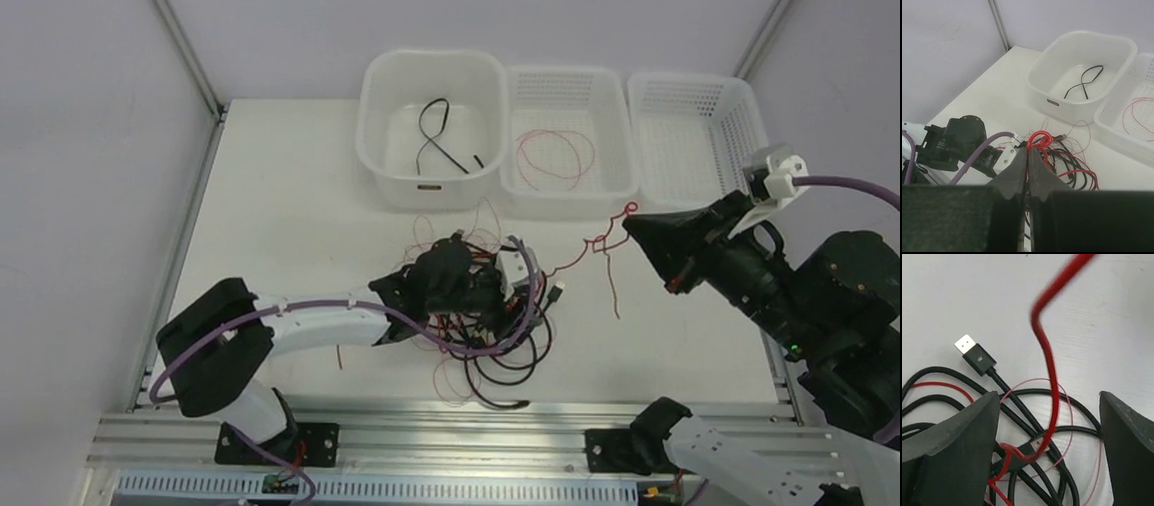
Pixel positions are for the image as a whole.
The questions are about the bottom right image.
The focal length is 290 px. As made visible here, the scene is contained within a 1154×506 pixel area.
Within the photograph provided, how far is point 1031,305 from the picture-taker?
1.070 ft

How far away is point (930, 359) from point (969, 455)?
221 mm

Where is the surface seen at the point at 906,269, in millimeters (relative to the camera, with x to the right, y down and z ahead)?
(-143, -130, 347)

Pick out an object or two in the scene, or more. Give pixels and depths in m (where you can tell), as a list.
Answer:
- red wire (1048, 353)
- small plug (977, 354): 0.273 m
- black cables (1005, 391)

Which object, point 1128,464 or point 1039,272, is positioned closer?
point 1128,464

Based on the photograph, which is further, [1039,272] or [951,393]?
[1039,272]

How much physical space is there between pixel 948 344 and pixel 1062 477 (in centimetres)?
17.7

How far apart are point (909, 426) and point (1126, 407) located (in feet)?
0.69

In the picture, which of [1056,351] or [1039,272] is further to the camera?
[1039,272]

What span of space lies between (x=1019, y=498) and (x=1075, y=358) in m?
0.15

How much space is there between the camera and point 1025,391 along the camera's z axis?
0.29 meters

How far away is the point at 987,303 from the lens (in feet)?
1.08

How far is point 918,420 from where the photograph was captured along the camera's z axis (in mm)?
288

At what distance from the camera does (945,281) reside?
1.116 ft

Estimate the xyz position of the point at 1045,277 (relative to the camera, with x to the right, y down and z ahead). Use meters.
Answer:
(0.021, -0.121, 0.338)

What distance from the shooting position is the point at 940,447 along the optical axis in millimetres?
84

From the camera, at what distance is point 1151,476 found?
0.08 m

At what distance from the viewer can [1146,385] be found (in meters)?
0.29
